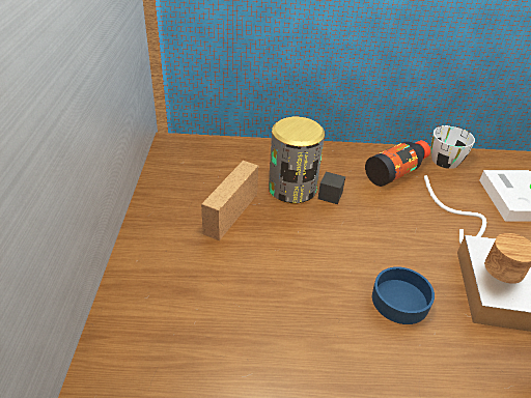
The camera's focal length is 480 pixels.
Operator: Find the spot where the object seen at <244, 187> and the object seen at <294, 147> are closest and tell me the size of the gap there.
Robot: around 0.02 meters
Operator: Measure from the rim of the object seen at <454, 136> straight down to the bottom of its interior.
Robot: around 0.05 meters
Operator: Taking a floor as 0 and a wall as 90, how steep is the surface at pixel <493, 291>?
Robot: around 0 deg
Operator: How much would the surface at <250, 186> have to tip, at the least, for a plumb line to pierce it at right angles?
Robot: around 90 deg
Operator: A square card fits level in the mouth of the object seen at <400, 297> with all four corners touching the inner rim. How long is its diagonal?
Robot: around 0.06 meters
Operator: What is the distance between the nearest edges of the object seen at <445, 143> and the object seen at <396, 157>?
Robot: around 0.01 meters
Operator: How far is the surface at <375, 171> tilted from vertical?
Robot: around 0 deg
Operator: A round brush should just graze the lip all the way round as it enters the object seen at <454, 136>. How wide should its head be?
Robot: around 0.06 meters
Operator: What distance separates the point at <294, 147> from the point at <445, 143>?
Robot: around 0.28 meters
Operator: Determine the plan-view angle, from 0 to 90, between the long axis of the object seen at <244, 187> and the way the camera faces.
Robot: around 24 deg
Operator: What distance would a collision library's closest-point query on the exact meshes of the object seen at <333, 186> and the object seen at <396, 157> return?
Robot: around 0.06 meters
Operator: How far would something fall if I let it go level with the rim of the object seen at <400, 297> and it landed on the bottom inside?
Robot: around 0.02 meters
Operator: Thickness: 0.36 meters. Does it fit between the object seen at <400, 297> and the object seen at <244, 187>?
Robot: no
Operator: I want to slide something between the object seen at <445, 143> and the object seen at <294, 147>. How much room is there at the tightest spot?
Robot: around 0.21 meters
